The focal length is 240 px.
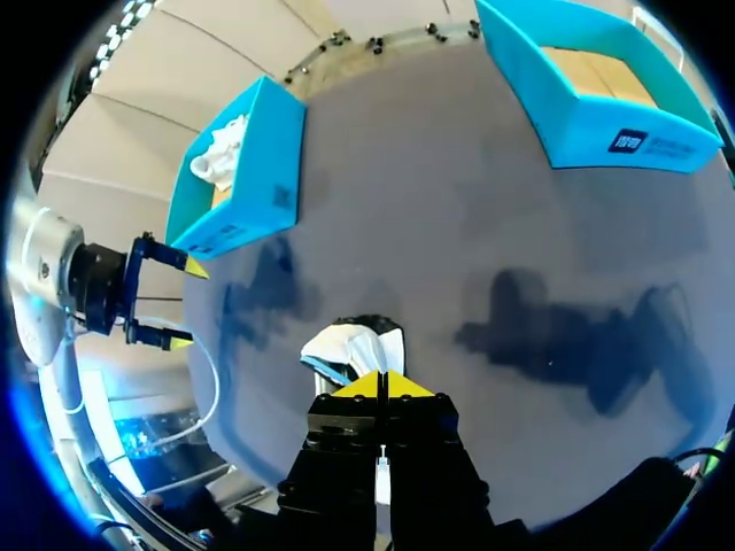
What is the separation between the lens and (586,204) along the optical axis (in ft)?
0.717

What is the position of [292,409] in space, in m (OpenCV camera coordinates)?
(-0.170, 0.235, 0.381)

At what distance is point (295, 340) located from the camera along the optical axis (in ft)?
1.251

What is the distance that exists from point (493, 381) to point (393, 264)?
0.656 feet

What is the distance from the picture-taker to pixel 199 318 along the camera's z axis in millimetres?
545

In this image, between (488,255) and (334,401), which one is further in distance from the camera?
(488,255)

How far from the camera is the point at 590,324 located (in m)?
0.213

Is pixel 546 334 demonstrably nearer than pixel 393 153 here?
Yes

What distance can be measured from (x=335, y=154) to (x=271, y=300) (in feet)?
0.936

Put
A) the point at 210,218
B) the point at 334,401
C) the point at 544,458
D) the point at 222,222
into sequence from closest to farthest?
the point at 334,401 < the point at 544,458 < the point at 210,218 < the point at 222,222

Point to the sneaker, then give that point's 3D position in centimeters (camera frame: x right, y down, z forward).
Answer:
(363, 346), at (-2.2, 6.6, 24.5)

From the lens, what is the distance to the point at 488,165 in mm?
274

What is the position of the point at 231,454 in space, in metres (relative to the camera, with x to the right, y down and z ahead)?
(-0.469, 0.527, 0.489)

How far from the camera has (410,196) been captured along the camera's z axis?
12.43 inches

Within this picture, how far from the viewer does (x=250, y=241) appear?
1.459ft

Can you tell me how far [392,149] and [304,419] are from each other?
0.477m

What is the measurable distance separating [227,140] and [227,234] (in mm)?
218

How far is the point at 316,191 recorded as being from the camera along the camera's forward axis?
383mm
